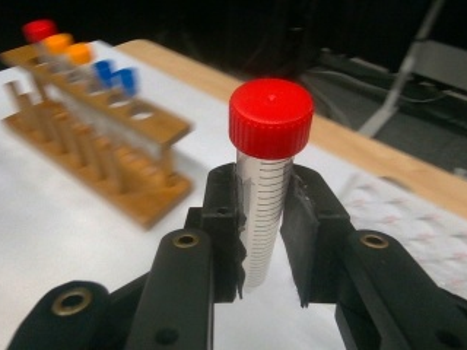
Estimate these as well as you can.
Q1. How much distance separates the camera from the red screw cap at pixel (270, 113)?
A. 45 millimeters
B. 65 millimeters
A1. B. 65 millimeters

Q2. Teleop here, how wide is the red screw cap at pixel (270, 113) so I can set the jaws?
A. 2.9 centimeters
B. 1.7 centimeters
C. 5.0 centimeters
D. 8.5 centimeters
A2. B. 1.7 centimeters

